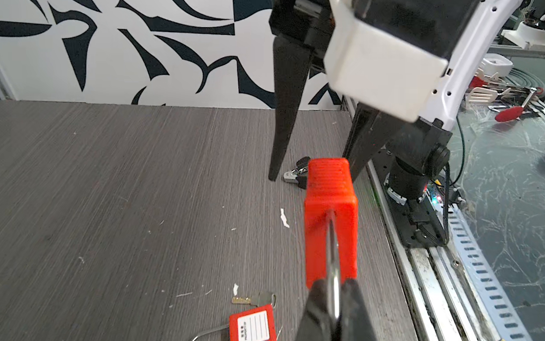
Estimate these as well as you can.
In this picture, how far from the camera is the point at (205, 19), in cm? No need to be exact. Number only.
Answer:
61
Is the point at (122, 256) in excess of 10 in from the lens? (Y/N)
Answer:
Y.
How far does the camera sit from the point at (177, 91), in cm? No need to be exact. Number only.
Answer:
73
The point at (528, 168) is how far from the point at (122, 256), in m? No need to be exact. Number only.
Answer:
0.71
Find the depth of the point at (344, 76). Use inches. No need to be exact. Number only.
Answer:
3
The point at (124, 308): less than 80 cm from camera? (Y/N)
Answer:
Y.
